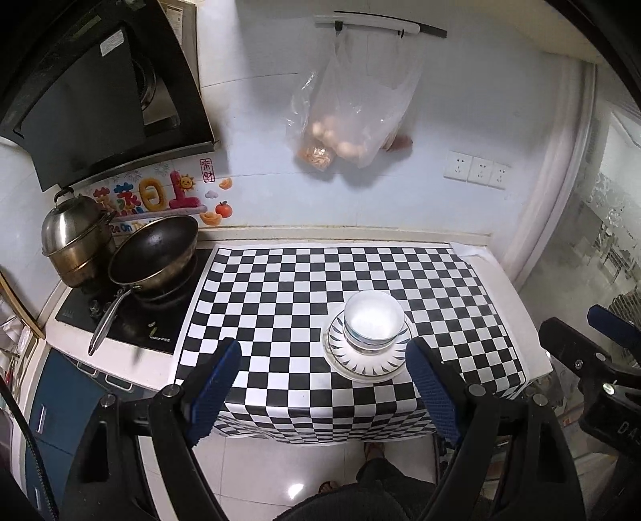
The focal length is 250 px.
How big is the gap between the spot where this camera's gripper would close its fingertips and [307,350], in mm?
415

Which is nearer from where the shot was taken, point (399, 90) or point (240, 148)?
point (399, 90)

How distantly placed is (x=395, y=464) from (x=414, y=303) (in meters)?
0.873

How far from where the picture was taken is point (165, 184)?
666 millimetres

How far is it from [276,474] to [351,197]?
1211mm

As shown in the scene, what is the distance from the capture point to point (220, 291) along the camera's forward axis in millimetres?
644

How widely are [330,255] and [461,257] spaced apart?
1.491 ft

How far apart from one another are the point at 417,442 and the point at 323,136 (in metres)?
1.333

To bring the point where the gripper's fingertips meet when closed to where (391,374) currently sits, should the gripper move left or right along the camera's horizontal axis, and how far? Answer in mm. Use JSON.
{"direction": "right", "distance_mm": 134}

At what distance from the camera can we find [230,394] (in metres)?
0.434

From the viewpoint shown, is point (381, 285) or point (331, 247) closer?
point (381, 285)

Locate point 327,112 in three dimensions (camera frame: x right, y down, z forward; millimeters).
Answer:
(13, -383, 496)

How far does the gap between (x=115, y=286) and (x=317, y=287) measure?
0.693 metres

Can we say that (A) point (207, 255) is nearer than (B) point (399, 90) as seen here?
No

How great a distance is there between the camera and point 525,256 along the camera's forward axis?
2.147 feet

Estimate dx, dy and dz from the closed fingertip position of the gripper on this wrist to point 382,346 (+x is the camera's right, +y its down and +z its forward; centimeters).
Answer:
(11.1, 10.3, 29.8)

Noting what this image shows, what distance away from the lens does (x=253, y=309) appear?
60.0cm

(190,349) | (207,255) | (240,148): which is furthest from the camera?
(207,255)

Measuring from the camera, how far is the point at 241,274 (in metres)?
0.693

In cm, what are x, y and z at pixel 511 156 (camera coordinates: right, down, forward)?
(62.5, -38.2, 56.0)

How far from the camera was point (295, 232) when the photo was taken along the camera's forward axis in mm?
805

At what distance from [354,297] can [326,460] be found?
3.063 feet

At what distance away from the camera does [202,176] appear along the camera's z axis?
663 millimetres

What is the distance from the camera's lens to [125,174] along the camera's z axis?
61.8cm

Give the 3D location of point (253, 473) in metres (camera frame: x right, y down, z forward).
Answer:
(-0.325, 0.948, 0.825)

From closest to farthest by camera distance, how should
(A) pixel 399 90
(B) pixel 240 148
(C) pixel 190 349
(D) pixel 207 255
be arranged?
(A) pixel 399 90 < (C) pixel 190 349 < (B) pixel 240 148 < (D) pixel 207 255

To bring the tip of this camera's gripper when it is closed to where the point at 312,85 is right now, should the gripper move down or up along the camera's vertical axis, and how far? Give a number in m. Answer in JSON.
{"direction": "up", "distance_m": 0.435}
